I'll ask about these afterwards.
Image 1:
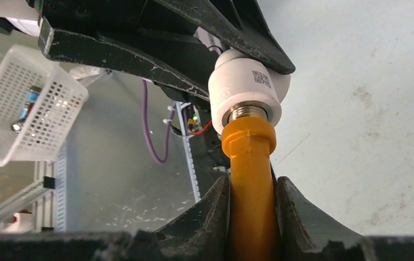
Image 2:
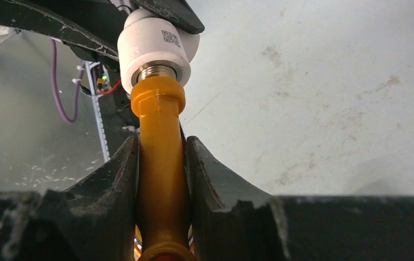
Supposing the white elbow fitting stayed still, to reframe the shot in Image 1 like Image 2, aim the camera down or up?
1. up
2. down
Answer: 2
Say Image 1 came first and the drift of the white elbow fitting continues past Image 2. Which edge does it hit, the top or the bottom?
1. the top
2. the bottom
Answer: 1
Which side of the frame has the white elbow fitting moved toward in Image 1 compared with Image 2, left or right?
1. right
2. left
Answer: 1
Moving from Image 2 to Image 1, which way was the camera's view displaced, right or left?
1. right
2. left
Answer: 2
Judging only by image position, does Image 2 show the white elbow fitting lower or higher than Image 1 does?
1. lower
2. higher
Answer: 2
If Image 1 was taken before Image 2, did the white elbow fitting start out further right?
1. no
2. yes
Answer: 2
